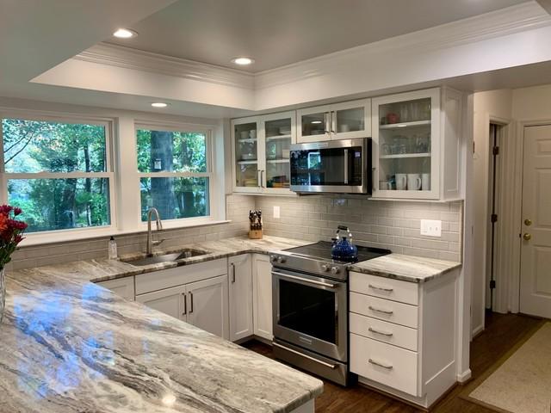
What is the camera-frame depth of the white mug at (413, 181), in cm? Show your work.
Edges: (414, 173), (414, 190)
Physical size across the view ≈ 11.8 cm
Size in the image = 190 - 173 = 17 px
Focal length ≈ 420 px
Depth = focal length · physical size / size in the image = 420 · 11.8 / 17 = 291.5 cm
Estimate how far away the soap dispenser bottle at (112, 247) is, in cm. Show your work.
Edges: (112, 236), (113, 259)
Physical size across the view ≈ 17.9 cm
Size in the image = √((113 - 112)² + (259 - 236)²) = 23 px
Depth = focal length · physical size / size in the image = 420 · 17.9 / 23 = 326.9 cm
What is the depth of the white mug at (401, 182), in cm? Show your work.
Edges: (400, 173), (400, 190)
Physical size across the view ≈ 12.0 cm
Size in the image = 190 - 173 = 17 px
Depth = focal length · physical size / size in the image = 420 · 12.0 / 17 = 296.5 cm
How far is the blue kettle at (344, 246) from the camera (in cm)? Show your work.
Edges: (343, 225), (343, 261)
Physical size across the view ≈ 26.3 cm
Size in the image = 261 - 225 = 36 px
Depth = focal length · physical size / size in the image = 420 · 26.3 / 36 = 306.8 cm
